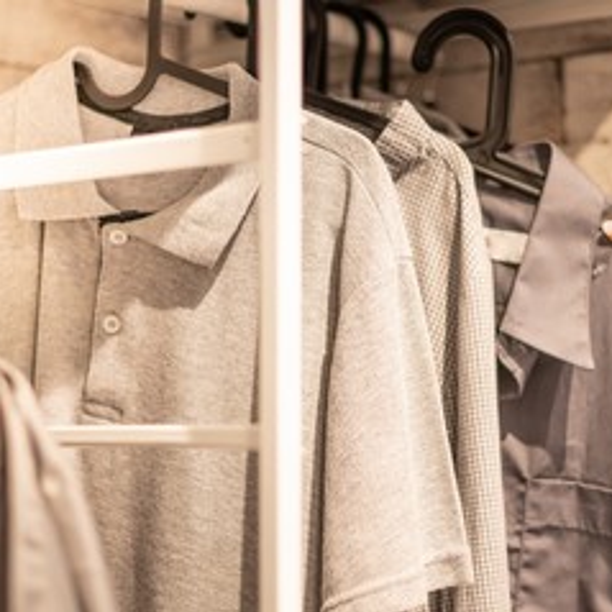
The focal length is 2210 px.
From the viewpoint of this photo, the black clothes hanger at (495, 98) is one hundred eighty-seven centimetres away.
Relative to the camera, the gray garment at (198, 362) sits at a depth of one hundred sixty-eight centimetres.
